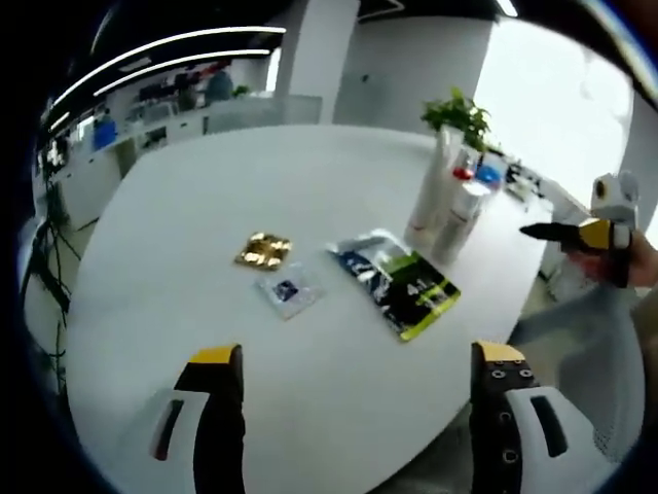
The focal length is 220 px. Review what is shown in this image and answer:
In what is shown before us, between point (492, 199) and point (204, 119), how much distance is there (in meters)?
2.28

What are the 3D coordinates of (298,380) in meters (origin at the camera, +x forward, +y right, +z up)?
(0.161, -0.044, -0.109)

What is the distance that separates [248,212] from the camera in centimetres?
32.5

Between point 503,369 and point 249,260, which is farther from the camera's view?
point 249,260

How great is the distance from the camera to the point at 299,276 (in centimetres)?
24.7

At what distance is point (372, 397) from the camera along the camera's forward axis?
0.16 metres

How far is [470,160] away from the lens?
0.872 ft

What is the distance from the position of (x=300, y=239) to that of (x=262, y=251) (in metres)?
0.06

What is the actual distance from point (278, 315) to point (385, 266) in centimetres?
14.6

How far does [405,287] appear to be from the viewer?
0.839 ft

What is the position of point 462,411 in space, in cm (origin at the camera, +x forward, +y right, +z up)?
(14.9, 10.8, -15.2)

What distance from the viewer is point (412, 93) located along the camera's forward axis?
204.6 cm

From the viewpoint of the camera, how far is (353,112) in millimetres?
2809

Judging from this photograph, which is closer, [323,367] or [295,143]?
[323,367]

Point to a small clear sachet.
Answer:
[287,289]

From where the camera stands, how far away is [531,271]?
343 mm

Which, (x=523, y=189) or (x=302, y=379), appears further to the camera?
(x=523, y=189)

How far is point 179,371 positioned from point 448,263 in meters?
0.37

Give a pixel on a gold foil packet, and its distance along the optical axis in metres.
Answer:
[262, 249], 0.268 metres

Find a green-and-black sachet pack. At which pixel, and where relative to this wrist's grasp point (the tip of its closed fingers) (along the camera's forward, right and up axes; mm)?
[404, 284], offset (135, 69, 12)
